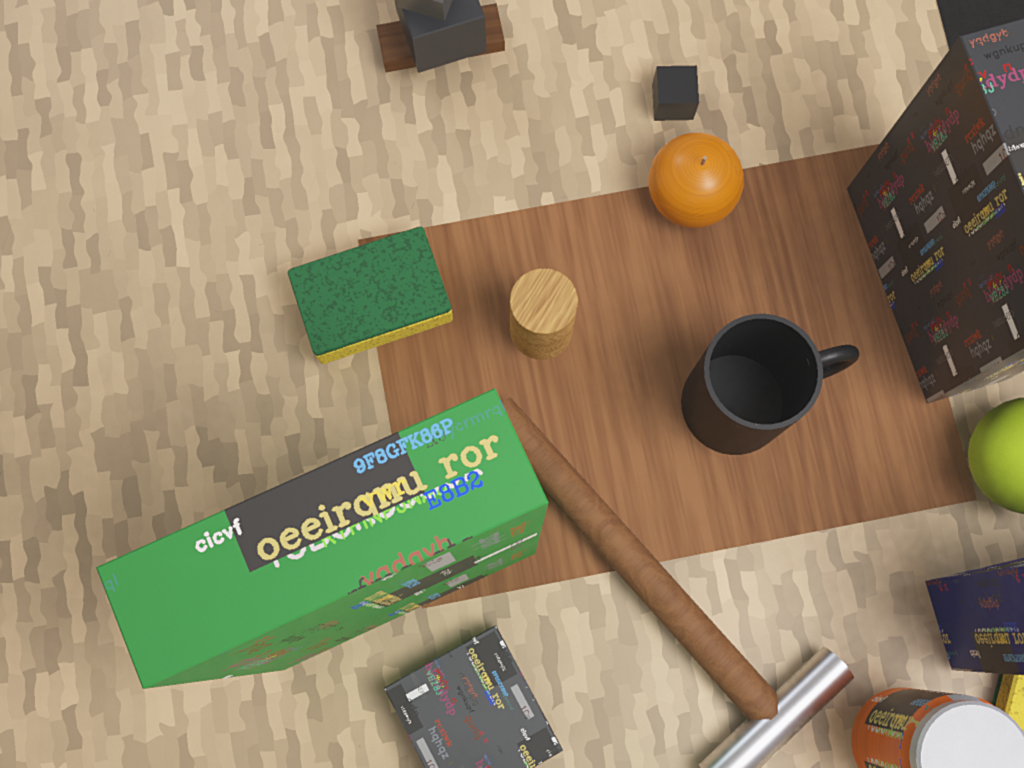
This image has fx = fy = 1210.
When you look at this picture and think about how far things are from the camera, which would you say is nearer, the spot at (403,587) or the hammer at (687,617)?
the spot at (403,587)

Who is nearer to the camera, the box at (331,551) or the mug at (756,382)?
the box

What's the distance to the spot at (19,707) from the camera position? Round it.
0.78 m

What is the direct line distance between the mug at (756,382) and the box at (331,551)? Round it.
0.41 m

How far is the sponge at (370,295) from where the picture was taken? Round it.
0.80 m

How far away from the viewer does the spot at (179,697) sit? Round it.
0.78 m

